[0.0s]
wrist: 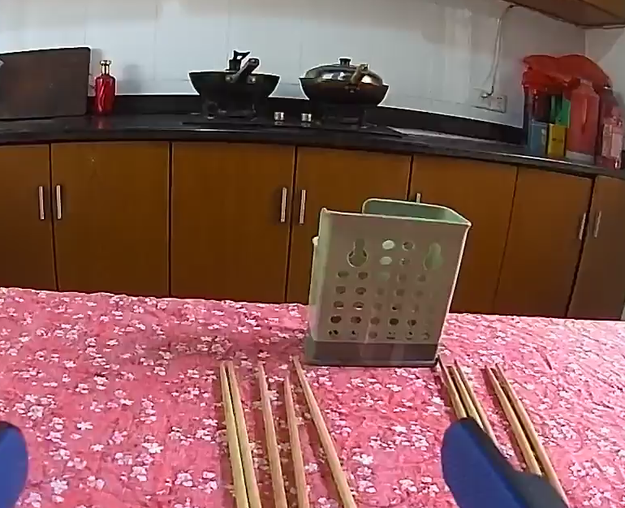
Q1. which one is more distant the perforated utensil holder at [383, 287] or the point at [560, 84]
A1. the point at [560, 84]

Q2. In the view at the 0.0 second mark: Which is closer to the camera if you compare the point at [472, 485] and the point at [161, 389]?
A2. the point at [472, 485]

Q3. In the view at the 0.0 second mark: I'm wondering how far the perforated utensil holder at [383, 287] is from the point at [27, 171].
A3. 1350 mm

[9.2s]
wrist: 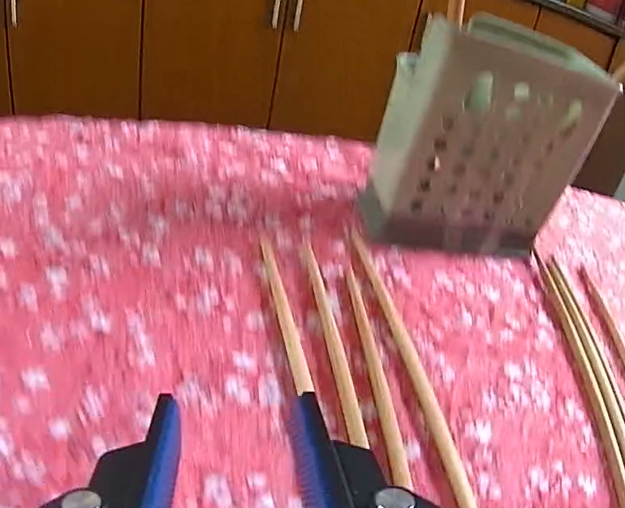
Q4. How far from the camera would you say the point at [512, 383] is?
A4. 245 mm

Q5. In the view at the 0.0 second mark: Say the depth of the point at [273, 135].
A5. 1482 mm

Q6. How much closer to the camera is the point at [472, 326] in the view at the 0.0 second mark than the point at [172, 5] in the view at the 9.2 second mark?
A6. 583 mm

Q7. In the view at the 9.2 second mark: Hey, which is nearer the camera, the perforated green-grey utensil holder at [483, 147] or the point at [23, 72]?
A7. the perforated green-grey utensil holder at [483, 147]

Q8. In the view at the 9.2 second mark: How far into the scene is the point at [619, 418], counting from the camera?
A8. 235 mm

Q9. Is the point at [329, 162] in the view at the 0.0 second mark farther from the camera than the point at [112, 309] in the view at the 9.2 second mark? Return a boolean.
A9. true

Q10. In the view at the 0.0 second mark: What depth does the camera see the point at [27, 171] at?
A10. 1358 mm

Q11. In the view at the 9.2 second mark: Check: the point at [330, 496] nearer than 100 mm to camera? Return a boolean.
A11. true

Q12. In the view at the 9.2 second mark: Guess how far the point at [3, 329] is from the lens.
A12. 197 mm

